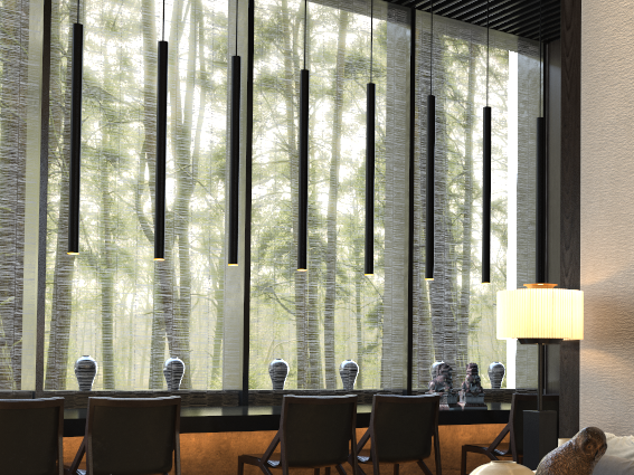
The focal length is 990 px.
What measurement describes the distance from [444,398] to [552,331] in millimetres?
2327

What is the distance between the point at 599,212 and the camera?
174 inches

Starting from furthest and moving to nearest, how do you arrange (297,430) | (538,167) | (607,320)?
(538,167) → (297,430) → (607,320)

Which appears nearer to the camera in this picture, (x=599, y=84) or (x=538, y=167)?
(x=599, y=84)

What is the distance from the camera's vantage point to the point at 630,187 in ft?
14.1

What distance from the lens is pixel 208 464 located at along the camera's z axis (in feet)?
18.7

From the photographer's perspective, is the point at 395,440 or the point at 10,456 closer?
the point at 10,456

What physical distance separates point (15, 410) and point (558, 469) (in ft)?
8.84

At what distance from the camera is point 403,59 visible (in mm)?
8404

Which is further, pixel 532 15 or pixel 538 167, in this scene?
pixel 532 15

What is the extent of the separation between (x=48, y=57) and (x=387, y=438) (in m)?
3.39

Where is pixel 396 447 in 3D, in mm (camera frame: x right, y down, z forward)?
(449, 1190, 5519)

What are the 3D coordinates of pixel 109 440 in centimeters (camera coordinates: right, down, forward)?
(-98, 96, 466)

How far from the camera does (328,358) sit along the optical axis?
22811 mm

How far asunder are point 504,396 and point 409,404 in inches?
130

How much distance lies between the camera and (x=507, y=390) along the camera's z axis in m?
8.62

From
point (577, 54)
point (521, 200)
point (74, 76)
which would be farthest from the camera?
point (521, 200)

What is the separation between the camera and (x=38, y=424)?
4473 millimetres

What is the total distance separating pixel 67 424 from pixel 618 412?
269 cm

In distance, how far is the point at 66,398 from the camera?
6603mm

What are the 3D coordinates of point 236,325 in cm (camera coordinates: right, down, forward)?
(-59, 65, 730)

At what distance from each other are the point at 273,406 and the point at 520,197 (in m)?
3.68

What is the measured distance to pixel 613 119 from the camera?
4.41 m
